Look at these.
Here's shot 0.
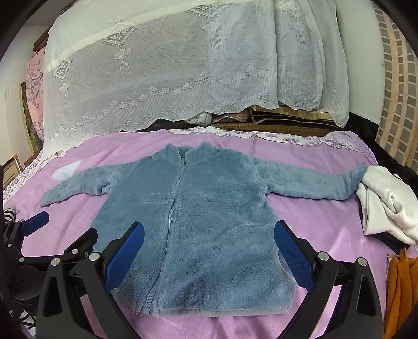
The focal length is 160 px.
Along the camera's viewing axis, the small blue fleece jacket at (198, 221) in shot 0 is 9.9 inches out.
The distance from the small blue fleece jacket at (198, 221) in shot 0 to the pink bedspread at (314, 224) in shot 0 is 8.3 inches.
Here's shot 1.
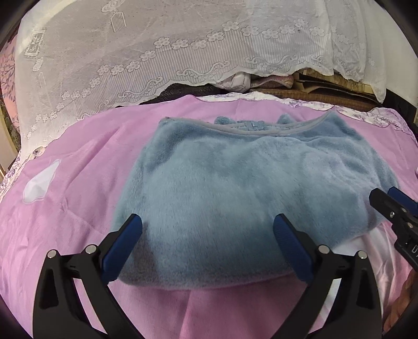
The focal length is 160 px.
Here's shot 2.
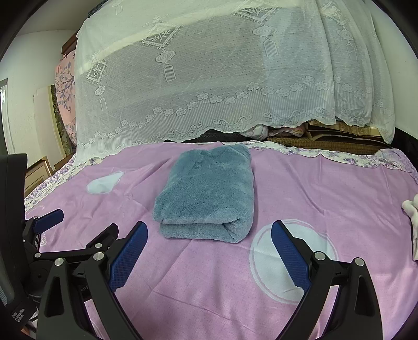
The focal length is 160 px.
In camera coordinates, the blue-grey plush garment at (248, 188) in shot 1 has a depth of 5.8 inches.
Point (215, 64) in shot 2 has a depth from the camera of 21.5 inches.
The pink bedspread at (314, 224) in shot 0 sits 9.6 inches from the camera.
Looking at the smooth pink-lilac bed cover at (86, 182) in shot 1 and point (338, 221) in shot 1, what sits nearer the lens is point (338, 221) in shot 1.
